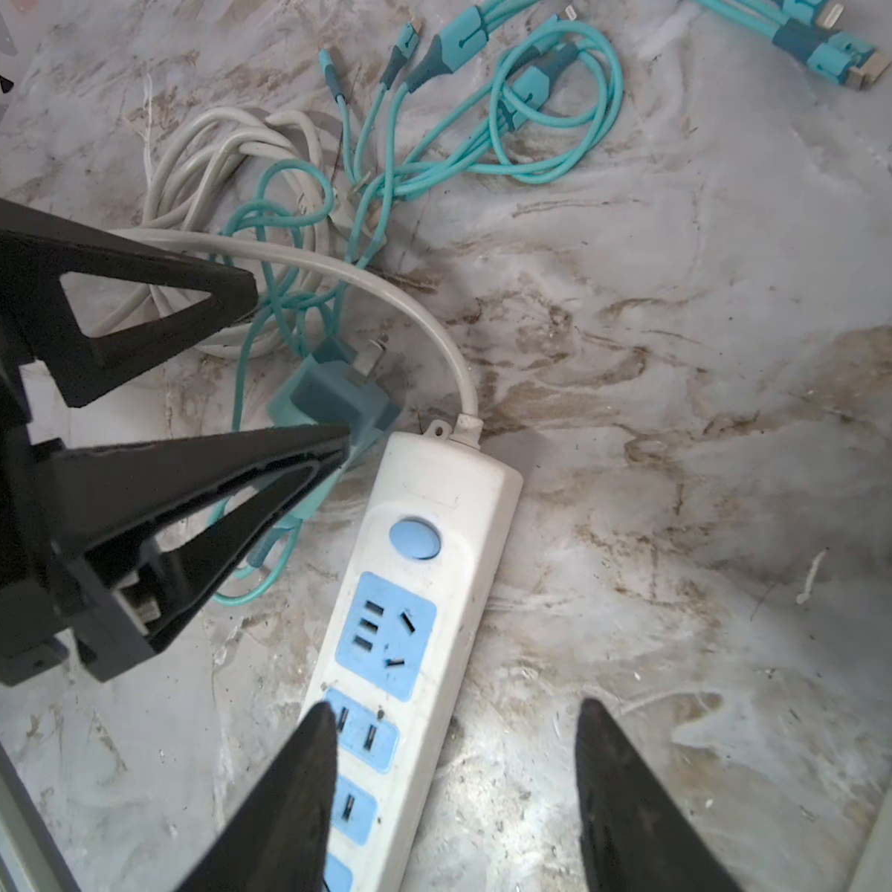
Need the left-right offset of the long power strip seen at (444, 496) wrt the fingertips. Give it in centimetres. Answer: 0.5 cm to the left
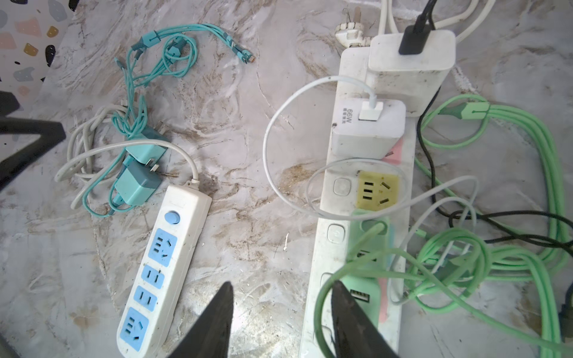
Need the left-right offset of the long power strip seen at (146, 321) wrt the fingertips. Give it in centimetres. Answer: 15.5 cm to the left
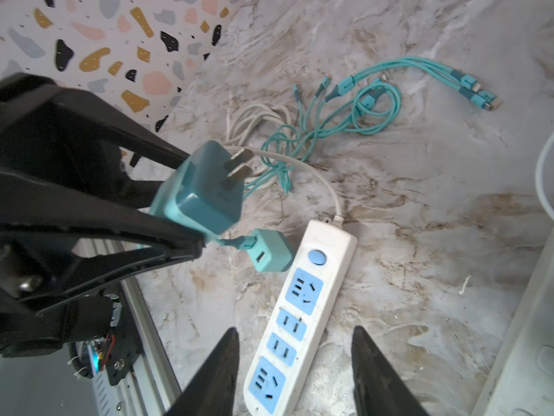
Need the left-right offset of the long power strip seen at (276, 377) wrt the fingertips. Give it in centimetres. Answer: 2.0 cm to the left
